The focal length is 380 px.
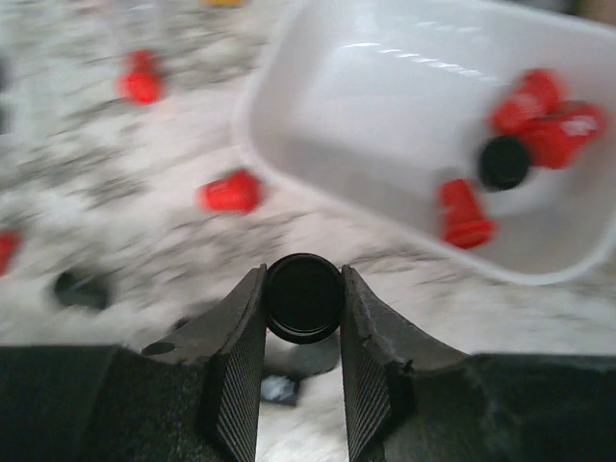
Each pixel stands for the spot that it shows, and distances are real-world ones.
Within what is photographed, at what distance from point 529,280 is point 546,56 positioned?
0.518ft

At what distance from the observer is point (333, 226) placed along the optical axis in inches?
12.07

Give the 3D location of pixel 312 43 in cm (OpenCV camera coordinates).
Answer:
(0.2, -15.3, 30.4)

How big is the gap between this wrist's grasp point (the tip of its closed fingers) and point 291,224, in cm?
16.8

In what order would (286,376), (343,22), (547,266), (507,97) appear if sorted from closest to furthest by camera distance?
(286,376) → (547,266) → (507,97) → (343,22)

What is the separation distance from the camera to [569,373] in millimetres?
33

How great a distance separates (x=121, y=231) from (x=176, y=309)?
95 millimetres

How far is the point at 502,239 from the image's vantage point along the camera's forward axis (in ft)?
0.89

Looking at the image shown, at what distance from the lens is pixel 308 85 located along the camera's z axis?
0.32 meters

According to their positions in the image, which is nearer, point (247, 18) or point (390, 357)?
point (390, 357)

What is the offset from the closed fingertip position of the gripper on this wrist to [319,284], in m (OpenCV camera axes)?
(0.009, -0.001, -0.027)

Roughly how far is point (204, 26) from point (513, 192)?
0.32 m

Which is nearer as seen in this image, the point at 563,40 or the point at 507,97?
the point at 563,40

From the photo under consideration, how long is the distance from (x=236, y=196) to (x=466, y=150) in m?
0.18

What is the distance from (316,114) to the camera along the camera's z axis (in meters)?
0.32

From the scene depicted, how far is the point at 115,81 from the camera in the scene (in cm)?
38.6

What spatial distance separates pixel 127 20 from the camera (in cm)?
39.6

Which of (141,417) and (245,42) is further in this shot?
(245,42)

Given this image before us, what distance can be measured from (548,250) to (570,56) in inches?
5.06

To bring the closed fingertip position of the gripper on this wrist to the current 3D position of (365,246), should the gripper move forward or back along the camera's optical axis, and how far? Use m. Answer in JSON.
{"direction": "forward", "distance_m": 0.149}

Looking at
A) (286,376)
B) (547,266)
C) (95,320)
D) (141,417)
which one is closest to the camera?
(141,417)

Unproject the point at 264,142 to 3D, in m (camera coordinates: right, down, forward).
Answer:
(-0.035, -0.069, 0.290)

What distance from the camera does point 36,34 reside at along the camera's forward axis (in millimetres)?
425

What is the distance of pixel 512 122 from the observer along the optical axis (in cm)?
26.3

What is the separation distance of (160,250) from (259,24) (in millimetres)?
232

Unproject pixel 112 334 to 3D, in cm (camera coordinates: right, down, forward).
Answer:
(-17.8, 9.1, 33.7)

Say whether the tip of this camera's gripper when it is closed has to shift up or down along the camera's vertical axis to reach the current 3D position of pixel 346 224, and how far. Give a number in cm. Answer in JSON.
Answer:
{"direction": "up", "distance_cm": 2.5}
